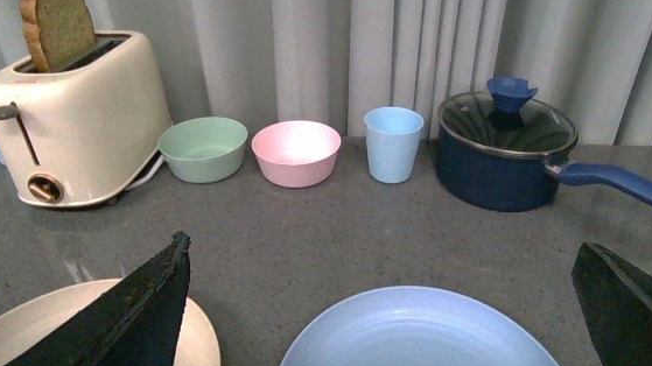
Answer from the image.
how far left right up down to get on the light blue plate seen at [427, 360]
Use cm.
Answer:
6.3 right, 26.8 down
The cream plate seen at [203, 360] is to the right of the end effector, true? True or false?
Answer:
False.
Give the along-axis distance from the fingertip plane to the cream plate seen at [203, 360]. Use cm. Number only.
Answer:
14.9
How much does the wrist need to advance for the fingertips to be even with the light blue plate seen at [427, 360] in cm? Number only.
Answer:
16.6
Based on the wrist camera, what up or down move of the end effector aligns it with the cream plate seen at [203, 360] in cm?
Answer:
24.5 down
